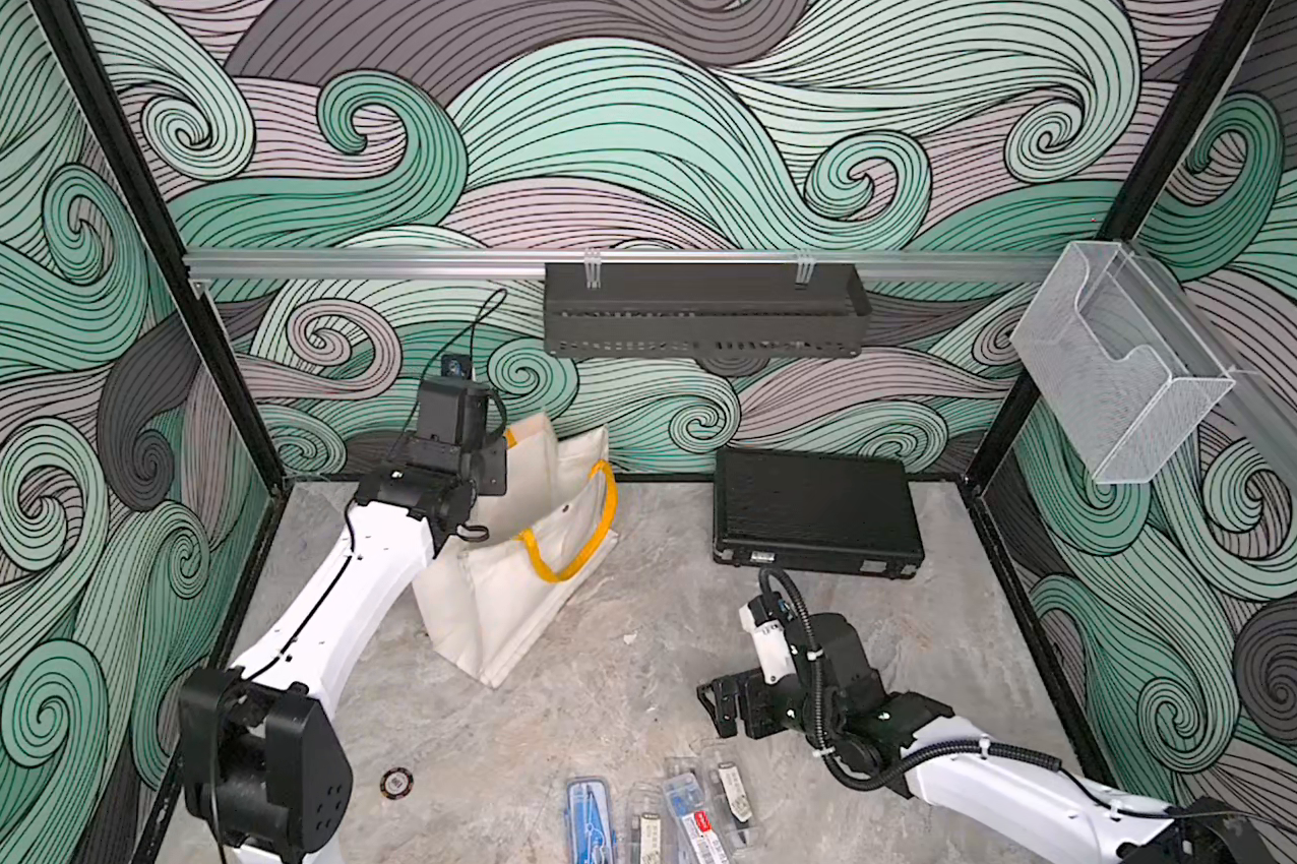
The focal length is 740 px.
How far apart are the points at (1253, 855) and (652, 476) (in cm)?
92.4
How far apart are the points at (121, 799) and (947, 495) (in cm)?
125.5
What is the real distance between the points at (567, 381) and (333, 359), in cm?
35.2
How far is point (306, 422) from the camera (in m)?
1.20
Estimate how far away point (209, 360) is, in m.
1.07
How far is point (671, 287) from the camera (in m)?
0.97
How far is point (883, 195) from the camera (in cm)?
92.1
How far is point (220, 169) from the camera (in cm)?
89.2
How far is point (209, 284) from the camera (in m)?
1.00
